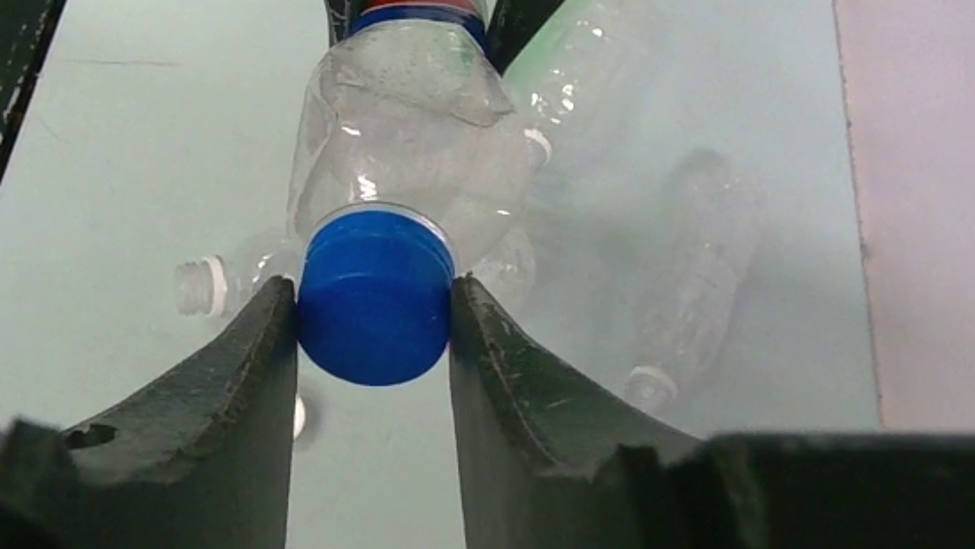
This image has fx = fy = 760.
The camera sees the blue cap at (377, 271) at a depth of 5.3 inches.
